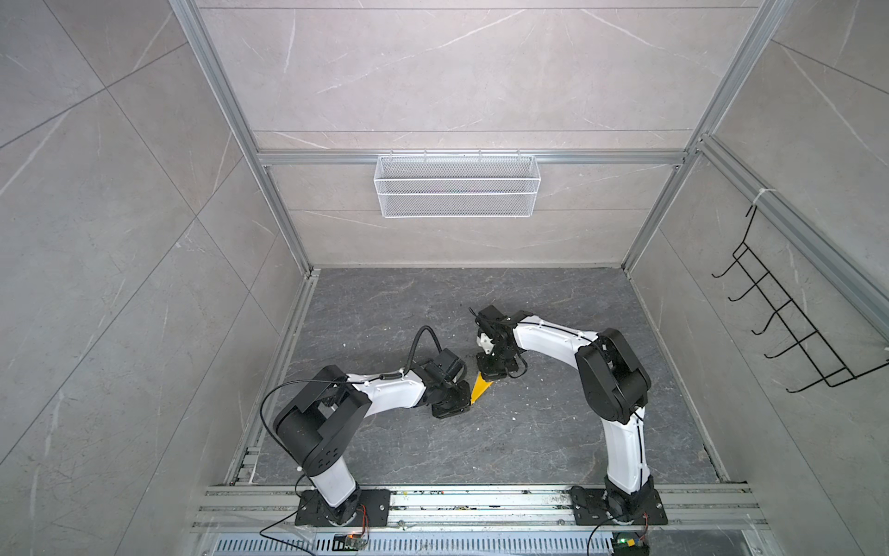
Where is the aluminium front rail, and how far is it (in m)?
(270, 508), 0.761 m
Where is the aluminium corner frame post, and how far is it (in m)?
(311, 274), 1.249 m
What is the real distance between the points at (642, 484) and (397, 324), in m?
0.742
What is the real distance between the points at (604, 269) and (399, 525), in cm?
104.1
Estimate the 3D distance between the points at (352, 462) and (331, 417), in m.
0.424
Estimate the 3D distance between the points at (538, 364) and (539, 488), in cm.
32.2
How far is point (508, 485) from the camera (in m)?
0.782
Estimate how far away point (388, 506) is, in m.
0.752
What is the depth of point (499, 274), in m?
1.212
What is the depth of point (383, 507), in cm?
74.3
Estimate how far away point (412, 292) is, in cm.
116.7
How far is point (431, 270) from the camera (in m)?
1.227
